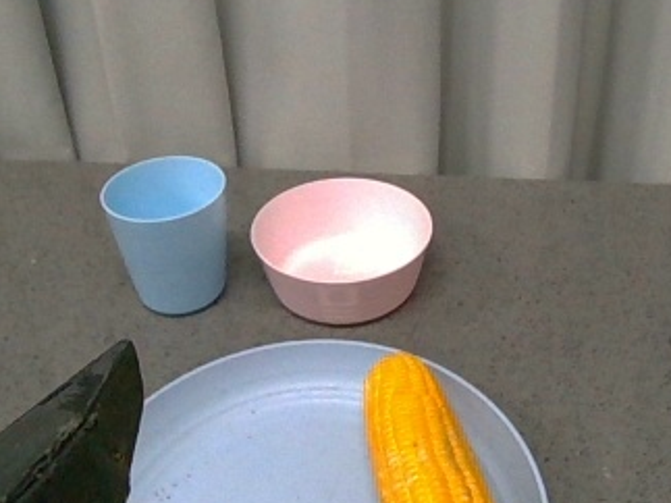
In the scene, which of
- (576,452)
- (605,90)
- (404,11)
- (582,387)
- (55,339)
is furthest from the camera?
(605,90)

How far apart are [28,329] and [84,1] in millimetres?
265

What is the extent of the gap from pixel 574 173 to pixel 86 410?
0.66m

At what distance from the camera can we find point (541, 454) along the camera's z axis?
17.46 inches

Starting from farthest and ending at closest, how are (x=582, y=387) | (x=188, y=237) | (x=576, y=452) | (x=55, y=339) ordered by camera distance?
(x=55, y=339)
(x=188, y=237)
(x=582, y=387)
(x=576, y=452)

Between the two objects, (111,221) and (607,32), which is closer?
(111,221)

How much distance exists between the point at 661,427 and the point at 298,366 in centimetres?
20.4

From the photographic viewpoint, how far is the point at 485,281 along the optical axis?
22.39 inches

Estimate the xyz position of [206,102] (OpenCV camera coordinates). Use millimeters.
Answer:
(-105, -122, 678)

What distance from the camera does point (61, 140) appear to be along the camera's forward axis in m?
0.73

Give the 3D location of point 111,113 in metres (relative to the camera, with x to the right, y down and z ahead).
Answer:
(-0.189, -0.118, 0.709)

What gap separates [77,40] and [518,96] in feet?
1.18

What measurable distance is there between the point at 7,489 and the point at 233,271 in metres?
0.52

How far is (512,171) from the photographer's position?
68.6 centimetres

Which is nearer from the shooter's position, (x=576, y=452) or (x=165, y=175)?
(x=576, y=452)

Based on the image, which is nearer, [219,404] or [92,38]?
[219,404]

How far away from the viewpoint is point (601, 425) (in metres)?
0.46

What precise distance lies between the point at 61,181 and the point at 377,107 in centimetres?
27.2

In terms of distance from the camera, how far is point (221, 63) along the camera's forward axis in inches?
26.14

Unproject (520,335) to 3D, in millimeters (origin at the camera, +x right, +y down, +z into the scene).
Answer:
(117, 53, 520)

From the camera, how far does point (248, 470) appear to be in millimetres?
444

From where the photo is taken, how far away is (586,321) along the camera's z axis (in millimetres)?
527

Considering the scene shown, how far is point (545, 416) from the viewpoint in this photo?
0.47 metres
